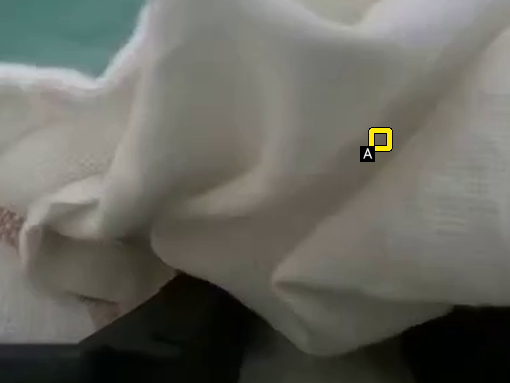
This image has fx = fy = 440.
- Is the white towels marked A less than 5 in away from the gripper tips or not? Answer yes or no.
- yes
